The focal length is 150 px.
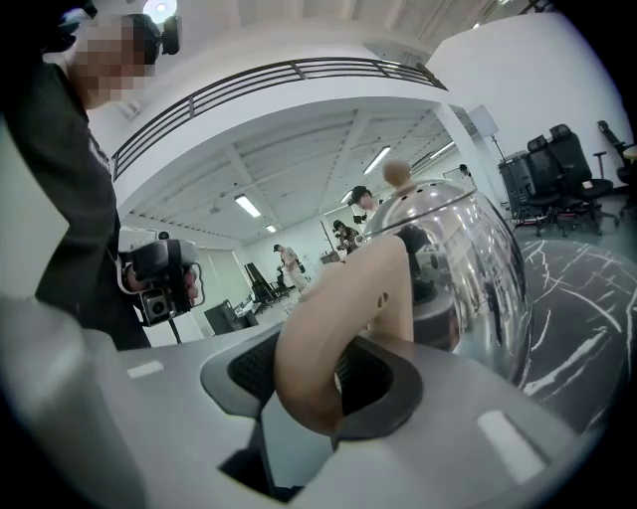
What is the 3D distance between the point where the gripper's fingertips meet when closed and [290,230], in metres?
5.809

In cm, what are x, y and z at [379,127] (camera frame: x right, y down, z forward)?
(124.9, -244.0, 235.0)

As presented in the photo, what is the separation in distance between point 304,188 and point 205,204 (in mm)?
2471

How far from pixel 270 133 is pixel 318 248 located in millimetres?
4443

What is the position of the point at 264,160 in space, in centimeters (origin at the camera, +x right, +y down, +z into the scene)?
(-84.9, -147.4, 216.2)

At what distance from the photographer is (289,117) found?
1.295 metres

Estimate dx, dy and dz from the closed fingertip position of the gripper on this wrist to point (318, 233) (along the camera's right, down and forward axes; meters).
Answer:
(0.105, -0.755, 5.742)

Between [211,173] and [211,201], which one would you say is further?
[211,201]

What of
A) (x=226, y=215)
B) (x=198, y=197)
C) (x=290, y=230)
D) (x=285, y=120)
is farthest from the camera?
(x=290, y=230)

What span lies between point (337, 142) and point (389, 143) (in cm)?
166.9

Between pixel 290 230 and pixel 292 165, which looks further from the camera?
pixel 290 230

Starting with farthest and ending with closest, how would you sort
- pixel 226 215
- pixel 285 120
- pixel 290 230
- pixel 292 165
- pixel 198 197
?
pixel 290 230, pixel 226 215, pixel 292 165, pixel 198 197, pixel 285 120

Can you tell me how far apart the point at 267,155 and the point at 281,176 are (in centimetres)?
80.8

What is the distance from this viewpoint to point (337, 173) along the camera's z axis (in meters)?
3.700

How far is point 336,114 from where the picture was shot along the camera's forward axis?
1.730 metres

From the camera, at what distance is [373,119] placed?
6.738 feet

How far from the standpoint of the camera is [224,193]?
245.8 centimetres

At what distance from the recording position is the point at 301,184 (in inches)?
143.28

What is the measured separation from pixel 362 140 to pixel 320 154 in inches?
37.77

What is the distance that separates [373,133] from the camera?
2.505 meters

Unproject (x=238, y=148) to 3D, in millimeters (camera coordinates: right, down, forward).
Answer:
(-1033, -1358, 1634)

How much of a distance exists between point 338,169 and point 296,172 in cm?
117.3

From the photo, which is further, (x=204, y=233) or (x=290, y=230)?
(x=290, y=230)

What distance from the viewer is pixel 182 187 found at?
5.533 ft

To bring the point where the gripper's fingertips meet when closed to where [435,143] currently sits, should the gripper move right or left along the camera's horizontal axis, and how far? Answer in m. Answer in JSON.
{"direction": "right", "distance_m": 3.921}

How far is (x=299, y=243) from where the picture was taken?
18.884 ft
